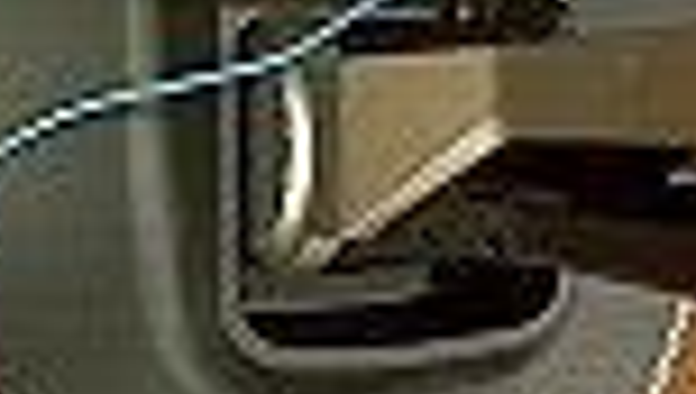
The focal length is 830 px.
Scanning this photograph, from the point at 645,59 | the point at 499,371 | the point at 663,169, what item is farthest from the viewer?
the point at 499,371

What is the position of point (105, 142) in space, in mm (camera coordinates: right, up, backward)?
(-117, 26, -392)

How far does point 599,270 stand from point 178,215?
0.641ft

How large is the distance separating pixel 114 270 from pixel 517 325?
0.218m

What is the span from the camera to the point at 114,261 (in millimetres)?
401

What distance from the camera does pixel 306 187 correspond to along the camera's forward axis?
0.353m

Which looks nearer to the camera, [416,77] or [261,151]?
[416,77]

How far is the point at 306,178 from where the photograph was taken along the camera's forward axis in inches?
13.87

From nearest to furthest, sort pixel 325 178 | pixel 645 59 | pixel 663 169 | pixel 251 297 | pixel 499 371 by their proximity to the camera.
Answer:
pixel 645 59 → pixel 663 169 → pixel 325 178 → pixel 251 297 → pixel 499 371

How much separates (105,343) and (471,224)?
0.192 m

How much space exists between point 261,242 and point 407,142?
0.293 ft

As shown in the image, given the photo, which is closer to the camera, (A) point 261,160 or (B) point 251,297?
(A) point 261,160

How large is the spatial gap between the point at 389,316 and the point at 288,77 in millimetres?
174

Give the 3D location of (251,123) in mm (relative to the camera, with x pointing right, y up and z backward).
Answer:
(-43, 33, -371)

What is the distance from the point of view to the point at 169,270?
1.328 feet

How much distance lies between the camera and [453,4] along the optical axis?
1.744 feet

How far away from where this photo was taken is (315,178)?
35.1 centimetres

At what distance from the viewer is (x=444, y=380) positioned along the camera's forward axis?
0.488 meters

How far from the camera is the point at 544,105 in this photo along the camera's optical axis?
275mm

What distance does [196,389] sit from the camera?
0.420m

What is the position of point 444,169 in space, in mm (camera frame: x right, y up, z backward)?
(33, 10, -308)

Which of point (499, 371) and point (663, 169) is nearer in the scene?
point (663, 169)
